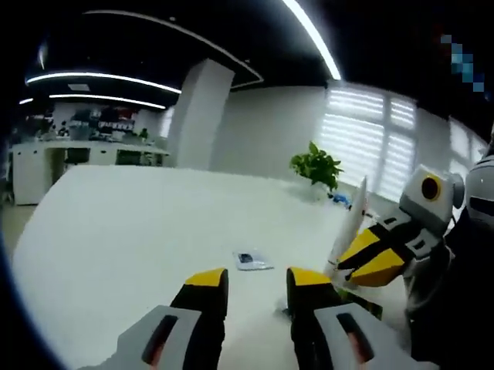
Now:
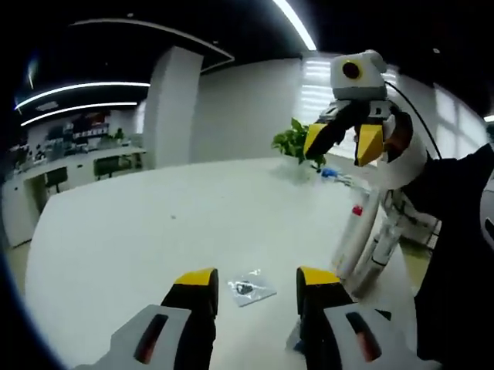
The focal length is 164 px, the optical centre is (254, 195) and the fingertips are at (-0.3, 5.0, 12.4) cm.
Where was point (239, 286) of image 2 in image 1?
[241, 255]
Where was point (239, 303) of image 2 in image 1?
[240, 267]
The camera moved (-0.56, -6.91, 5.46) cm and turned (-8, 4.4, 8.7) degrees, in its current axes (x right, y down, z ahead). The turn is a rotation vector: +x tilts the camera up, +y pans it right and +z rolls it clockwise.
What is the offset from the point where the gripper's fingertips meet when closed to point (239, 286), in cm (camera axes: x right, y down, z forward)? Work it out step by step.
Same point in image 1: (241, 255)
Lens distortion: too large to triangulate
Depth by eye ≈ 22.6 cm
Right of the camera ≈ -2.4 cm
Down from the camera ≈ 14.2 cm
Offset = (right, down, depth) - fingertips = (-2.4, 14.2, 22.6) - (-0.3, 5.0, 12.4) = (-2.1, 9.2, 10.2) cm
If I closed now, would that point be between the fingertips? no
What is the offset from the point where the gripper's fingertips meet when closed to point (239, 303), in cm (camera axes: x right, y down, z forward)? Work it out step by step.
Same point in image 1: (240, 267)
Lens distortion: too large to triangulate
Depth by eye ≈ 19.5 cm
Right of the camera ≈ -2.1 cm
Down from the camera ≈ 15.3 cm
Offset = (right, down, depth) - fingertips = (-2.1, 15.3, 19.5) - (-0.3, 5.0, 12.4) = (-1.8, 10.3, 7.1) cm
If I closed now, would that point be between the fingertips? no
